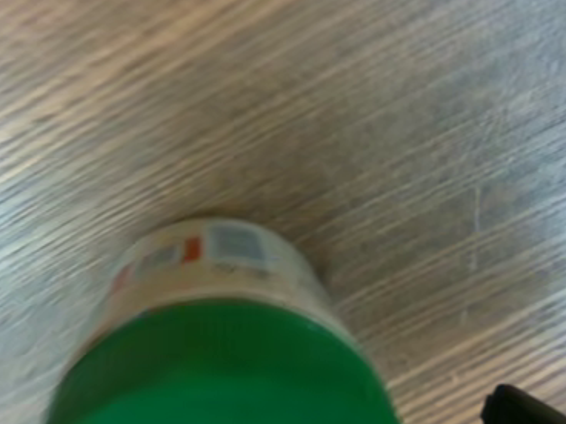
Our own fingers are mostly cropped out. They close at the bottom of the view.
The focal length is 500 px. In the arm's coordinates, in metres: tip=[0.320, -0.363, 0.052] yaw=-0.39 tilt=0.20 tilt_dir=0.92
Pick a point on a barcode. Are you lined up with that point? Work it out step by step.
Barcode: at (236, 246)
Where the gripper would land: (222, 297)
Offset right in the picture ≈ 0.002 m
Offset up in the picture ≈ 0.025 m
Picture right, in the arm's axes = (cos(yaw), sin(yaw)) = (cos(-0.39), sin(-0.39)) = (0.925, -0.380)
Picture up, in the arm's axes = (-sin(yaw), cos(yaw)) = (0.380, 0.925)
Move = offset right × picture right + offset up × picture up = 0.002 × (0.925, -0.380) + 0.025 × (0.380, 0.925) = (0.011, 0.022) m
New position = tip + move = (0.320, -0.363) + (0.011, 0.022) = (0.331, -0.341) m
Distance to move = √(0.011² + 0.022²) = 0.025 m
Lined up (within 0.02 m)? 0.025 ≥ 0.02, so no
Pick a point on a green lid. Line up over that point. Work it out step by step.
Green lid: at (222, 415)
Where the gripper would land: (222, 297)
Offset right in the picture ≈ -0.002 m
Offset up in the picture ≈ 0.019 m (measured in the arm's xy plane; from this camera angle, the point appears below the landing spot)
Picture right, in the arm's axes = (cos(yaw), sin(yaw)) = (cos(-0.39), sin(-0.39)) = (0.925, -0.380)
Picture up, in the arm's axes = (-sin(yaw), cos(yaw)) = (0.380, 0.925)
Move = offset right × picture right + offset up × picture up = -0.002 × (0.925, -0.380) + 0.019 × (0.380, 0.925) = (0.005, 0.018) m
New position = tip + move = (0.320, -0.363) + (0.005, 0.018) = (0.325, -0.345) m
Distance to move = √(0.005² + 0.018²) = 0.019 m
Lined up before moving (within 0.02 m)? 0.019 < 0.02, so yes
